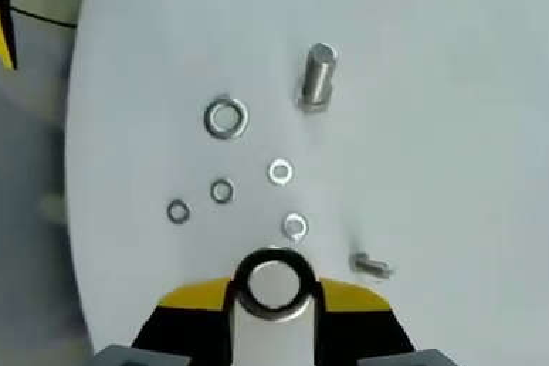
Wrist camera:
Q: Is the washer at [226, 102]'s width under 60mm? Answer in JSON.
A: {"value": true}
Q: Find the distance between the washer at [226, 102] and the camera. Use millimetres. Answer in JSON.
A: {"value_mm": 247}
